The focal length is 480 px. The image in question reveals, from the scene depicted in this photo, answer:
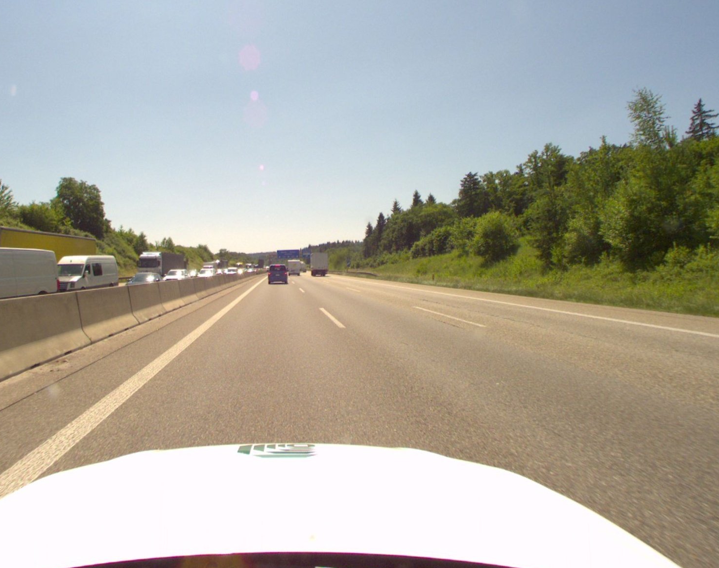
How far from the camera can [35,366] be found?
22.5 ft

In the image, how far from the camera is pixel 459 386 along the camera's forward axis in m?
6.31

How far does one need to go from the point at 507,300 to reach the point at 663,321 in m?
7.48

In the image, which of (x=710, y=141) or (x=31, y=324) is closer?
(x=31, y=324)

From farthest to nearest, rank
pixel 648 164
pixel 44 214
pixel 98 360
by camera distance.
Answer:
pixel 44 214, pixel 648 164, pixel 98 360

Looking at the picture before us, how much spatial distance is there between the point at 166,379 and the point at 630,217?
2481cm

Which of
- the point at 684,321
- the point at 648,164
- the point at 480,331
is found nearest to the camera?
the point at 480,331

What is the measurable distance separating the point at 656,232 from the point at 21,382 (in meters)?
29.2

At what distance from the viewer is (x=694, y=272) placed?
2183 centimetres

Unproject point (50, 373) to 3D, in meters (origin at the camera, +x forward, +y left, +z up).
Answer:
(6.38, 4.62, -1.33)

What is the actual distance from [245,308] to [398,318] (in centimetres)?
634

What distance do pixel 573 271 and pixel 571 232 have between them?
2.57 metres

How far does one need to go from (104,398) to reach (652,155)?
30849 mm

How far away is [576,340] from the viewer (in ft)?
33.9

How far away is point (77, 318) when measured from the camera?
354 inches

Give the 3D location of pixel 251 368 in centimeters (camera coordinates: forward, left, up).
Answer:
(704, 168, -126)

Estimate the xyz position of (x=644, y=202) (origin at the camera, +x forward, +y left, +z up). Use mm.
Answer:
(25459, -13013, 3886)

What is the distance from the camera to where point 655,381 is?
687cm

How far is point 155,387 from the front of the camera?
5.78 meters

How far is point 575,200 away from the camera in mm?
34125

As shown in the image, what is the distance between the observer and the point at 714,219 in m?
21.4

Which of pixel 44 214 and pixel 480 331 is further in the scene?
pixel 44 214
